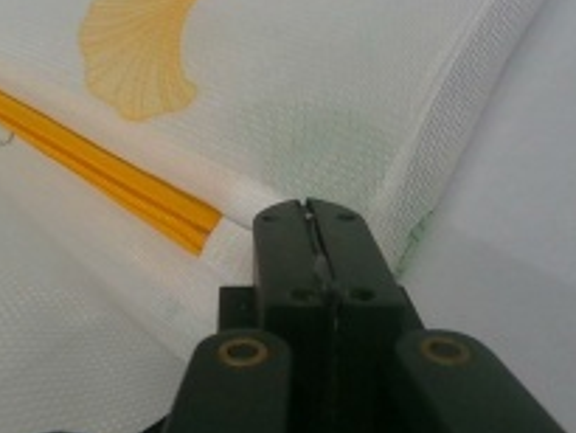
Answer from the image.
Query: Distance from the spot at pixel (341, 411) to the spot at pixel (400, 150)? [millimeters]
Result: Approximately 44 millimeters
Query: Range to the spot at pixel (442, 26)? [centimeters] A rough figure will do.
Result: Approximately 11 centimeters
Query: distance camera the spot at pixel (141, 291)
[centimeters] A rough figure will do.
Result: Approximately 11 centimeters
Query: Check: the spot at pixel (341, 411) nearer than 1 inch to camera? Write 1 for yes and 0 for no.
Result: 0
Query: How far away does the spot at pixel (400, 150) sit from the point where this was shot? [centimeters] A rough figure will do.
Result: Approximately 10 centimeters
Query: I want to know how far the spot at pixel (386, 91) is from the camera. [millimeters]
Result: Approximately 104 millimeters
